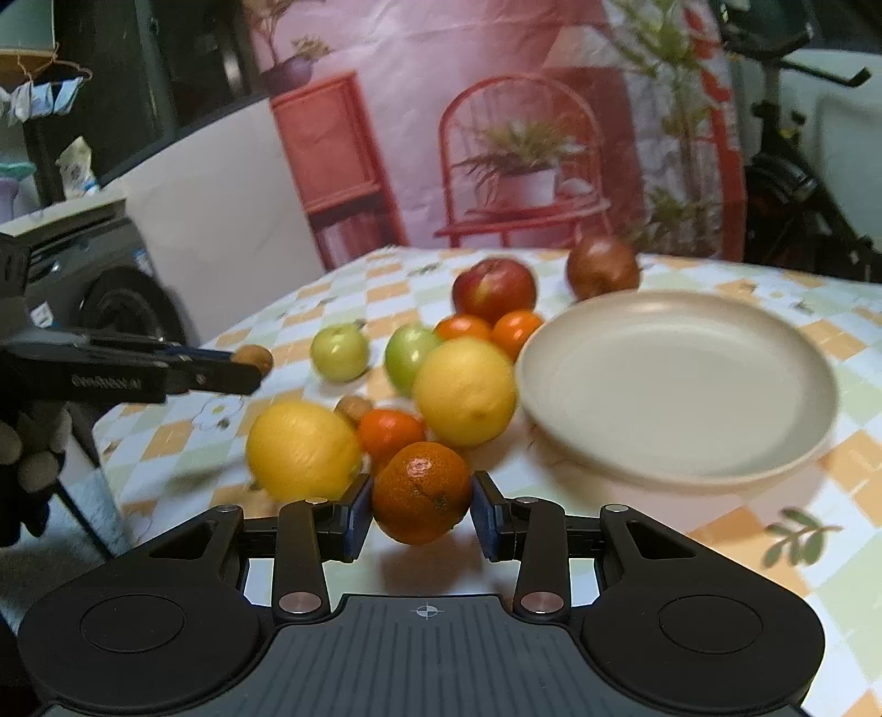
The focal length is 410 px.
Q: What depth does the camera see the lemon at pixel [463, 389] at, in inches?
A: It's 7.6 in away.
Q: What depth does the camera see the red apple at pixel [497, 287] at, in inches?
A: It's 11.4 in away.
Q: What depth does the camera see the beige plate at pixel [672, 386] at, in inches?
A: It's 8.3 in away.
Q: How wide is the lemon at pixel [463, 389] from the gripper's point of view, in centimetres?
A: That'd be about 5.1 cm.
